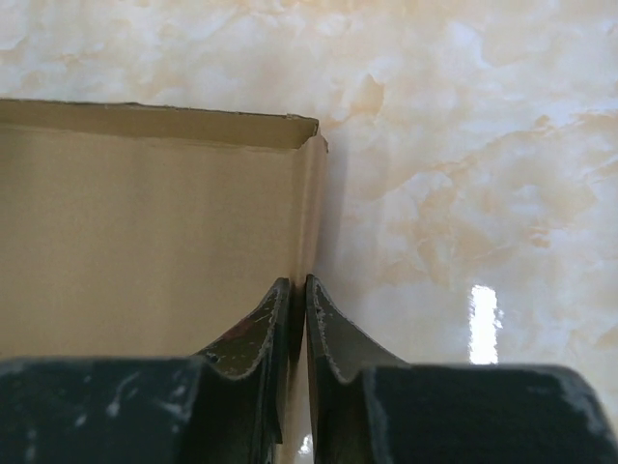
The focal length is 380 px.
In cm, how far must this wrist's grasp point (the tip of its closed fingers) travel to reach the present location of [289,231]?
3.1

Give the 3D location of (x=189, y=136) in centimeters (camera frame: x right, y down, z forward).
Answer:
(-5.7, -4.7, 17.9)

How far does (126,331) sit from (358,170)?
0.133 meters

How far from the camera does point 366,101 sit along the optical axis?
0.182 meters

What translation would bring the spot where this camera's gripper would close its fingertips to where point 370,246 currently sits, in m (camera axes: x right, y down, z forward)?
(0.032, -0.015, 0.023)

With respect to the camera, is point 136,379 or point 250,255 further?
point 250,255

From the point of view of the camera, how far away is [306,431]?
16.5 centimetres

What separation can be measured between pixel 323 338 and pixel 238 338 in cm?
2.0

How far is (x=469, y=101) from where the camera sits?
174 millimetres

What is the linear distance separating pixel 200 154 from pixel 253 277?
0.063 metres

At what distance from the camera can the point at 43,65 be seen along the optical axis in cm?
21.8

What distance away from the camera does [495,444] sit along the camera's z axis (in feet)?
0.098

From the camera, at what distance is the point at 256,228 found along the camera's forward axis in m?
0.172

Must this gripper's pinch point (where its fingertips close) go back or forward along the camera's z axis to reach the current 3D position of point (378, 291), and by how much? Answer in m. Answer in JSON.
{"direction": "forward", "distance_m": 0.020}

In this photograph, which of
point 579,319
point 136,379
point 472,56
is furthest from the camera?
point 472,56

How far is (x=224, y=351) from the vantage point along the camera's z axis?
79 millimetres

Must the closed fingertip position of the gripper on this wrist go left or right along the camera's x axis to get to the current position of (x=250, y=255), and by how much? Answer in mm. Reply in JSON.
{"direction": "left", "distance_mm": 23}

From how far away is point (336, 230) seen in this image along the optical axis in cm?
17.6

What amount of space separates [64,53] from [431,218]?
224 mm

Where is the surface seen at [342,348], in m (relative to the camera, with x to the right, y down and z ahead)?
(0.007, 0.025, 0.082)

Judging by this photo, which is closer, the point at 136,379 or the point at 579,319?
the point at 136,379

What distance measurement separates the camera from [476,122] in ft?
0.563

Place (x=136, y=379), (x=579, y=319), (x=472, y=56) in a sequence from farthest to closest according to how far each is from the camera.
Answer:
(x=472, y=56)
(x=579, y=319)
(x=136, y=379)

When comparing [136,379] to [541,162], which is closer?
[136,379]

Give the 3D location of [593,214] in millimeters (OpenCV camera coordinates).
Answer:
(120, -9, 158)

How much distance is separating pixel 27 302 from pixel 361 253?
0.164 m

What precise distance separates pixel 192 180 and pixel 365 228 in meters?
0.084
